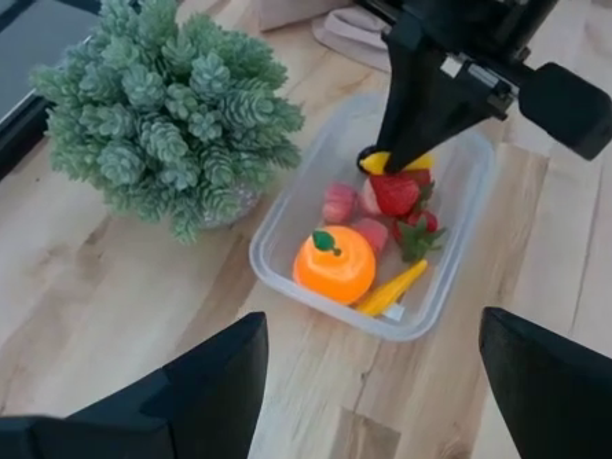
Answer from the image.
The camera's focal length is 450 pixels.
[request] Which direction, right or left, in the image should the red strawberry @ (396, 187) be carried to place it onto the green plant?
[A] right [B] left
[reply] [B]
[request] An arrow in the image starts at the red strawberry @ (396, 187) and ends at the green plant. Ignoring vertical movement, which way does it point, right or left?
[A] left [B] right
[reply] [A]
